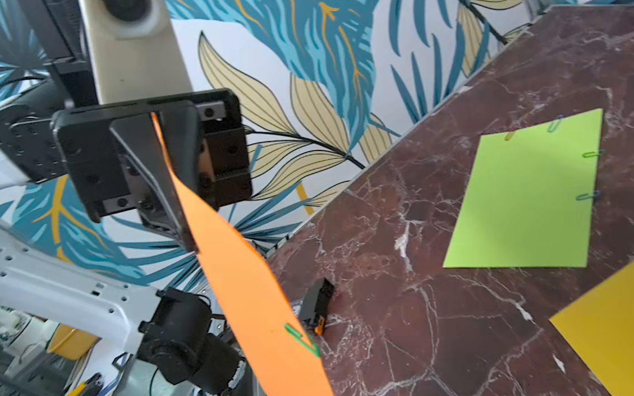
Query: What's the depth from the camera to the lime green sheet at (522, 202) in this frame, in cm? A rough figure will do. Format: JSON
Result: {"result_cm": 41}
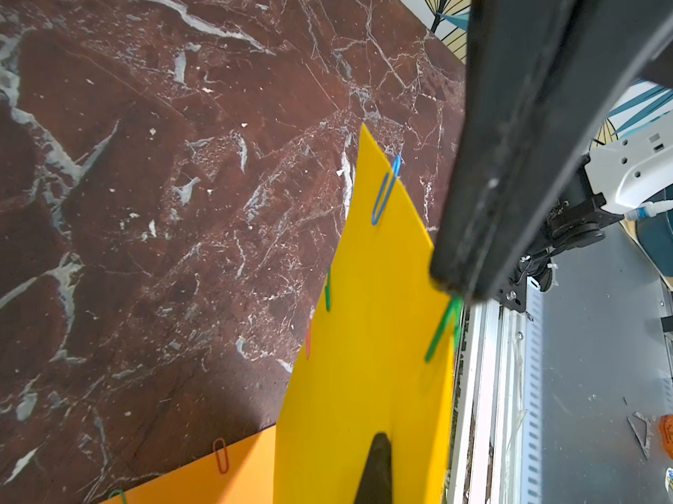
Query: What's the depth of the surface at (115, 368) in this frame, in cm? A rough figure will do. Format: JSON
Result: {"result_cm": 25}
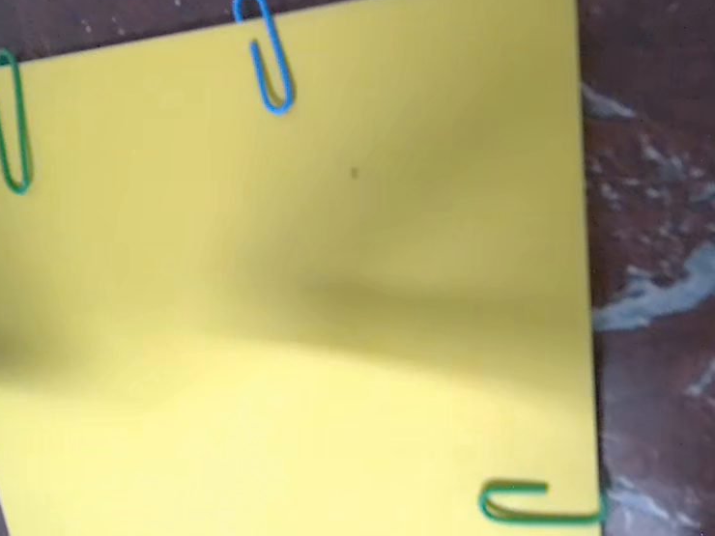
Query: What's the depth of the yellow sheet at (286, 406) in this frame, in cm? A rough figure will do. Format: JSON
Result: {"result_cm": 13}
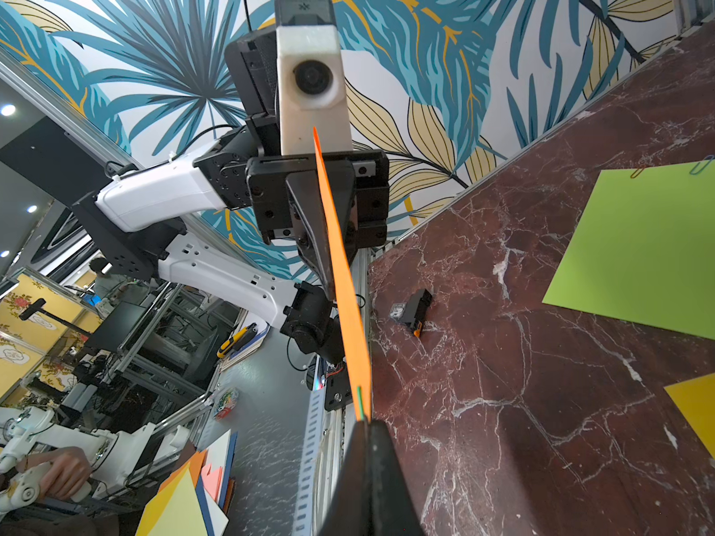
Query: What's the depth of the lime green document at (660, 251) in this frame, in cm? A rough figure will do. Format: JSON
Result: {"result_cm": 31}
